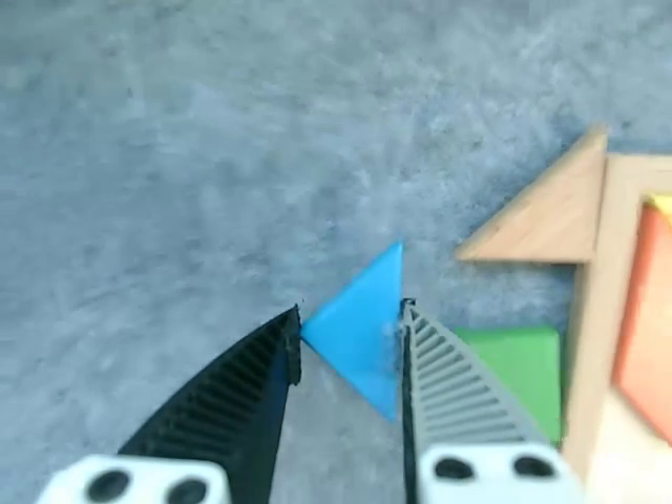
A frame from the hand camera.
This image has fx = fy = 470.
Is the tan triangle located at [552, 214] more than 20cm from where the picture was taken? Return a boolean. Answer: False
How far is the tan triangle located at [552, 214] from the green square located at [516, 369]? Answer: 4.3cm.
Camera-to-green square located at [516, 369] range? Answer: 13.0cm.
